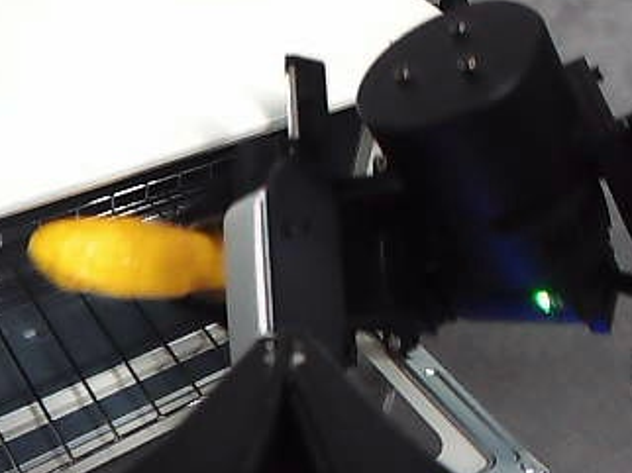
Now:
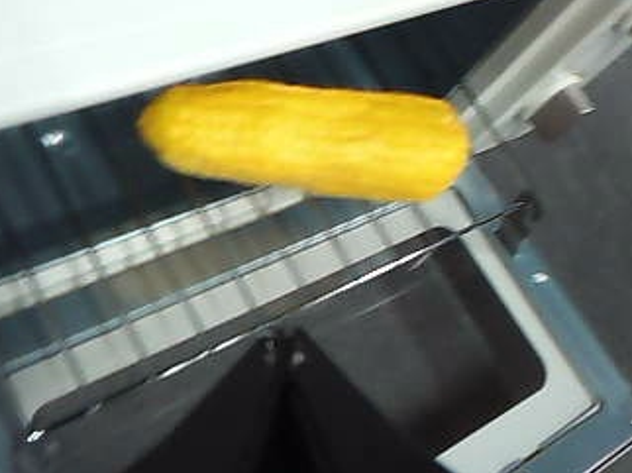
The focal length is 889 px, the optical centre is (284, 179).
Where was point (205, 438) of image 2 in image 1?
on the gripper
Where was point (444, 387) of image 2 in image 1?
out of view
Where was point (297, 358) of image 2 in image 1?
on the gripper
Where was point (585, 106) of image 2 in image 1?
hidden
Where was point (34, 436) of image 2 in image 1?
out of view
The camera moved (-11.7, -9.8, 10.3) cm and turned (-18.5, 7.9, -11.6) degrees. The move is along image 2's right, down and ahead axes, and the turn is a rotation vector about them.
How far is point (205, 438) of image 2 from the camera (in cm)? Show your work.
Match in image 1: it moves with the camera, so can't triangulate
Estimated depth ≈ 9.5 cm
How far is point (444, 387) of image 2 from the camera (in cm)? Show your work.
Match in image 1: out of view, so can't triangulate
Estimated depth ≈ 43.1 cm
